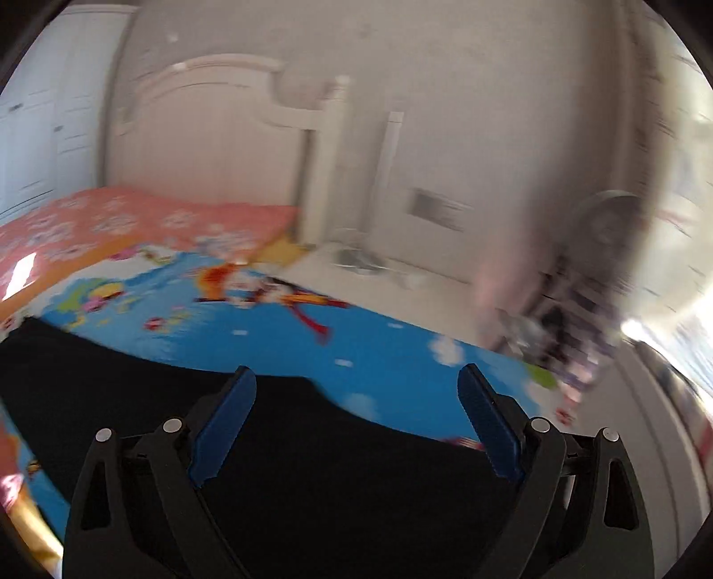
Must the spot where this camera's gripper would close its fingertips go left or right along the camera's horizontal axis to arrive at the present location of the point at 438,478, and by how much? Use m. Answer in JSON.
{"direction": "right", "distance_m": 0.082}

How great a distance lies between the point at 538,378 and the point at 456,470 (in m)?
0.32

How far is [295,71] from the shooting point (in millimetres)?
690

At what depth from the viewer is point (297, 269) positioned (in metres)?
0.70

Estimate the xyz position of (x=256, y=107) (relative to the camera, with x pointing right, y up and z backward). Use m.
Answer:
(-0.352, 0.651, -0.737)

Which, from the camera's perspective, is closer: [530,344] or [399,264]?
[530,344]

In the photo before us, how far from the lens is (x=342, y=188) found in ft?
2.77

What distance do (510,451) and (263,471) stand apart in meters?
0.23

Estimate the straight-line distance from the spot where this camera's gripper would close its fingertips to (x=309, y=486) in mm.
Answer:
171

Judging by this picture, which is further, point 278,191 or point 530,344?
point 278,191

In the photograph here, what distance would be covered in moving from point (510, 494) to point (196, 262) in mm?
720

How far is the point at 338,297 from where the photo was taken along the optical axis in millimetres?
624

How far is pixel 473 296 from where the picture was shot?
0.80 meters

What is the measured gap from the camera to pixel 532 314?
676 mm

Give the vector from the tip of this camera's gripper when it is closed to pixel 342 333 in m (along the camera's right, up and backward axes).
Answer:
(-0.028, -0.027, -0.327)

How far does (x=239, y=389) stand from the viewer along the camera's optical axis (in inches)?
3.85

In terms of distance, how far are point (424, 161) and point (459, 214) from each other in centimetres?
19.2

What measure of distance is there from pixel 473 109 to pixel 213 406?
2.892ft

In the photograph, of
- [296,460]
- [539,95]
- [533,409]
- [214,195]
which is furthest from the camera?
[214,195]

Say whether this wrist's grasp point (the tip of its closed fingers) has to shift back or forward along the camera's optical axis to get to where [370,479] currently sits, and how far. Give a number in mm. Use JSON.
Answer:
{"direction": "forward", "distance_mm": 96}

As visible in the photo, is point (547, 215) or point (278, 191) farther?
point (278, 191)

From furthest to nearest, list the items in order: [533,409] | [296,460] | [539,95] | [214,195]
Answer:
[214,195] → [539,95] → [533,409] → [296,460]

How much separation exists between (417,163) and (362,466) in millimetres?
778

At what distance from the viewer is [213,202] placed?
94.2 centimetres

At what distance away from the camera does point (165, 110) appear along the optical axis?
2.684ft

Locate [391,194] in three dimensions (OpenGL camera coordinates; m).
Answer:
(0.100, 0.313, -0.808)

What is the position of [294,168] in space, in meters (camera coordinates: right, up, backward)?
(-0.205, 0.410, -0.803)
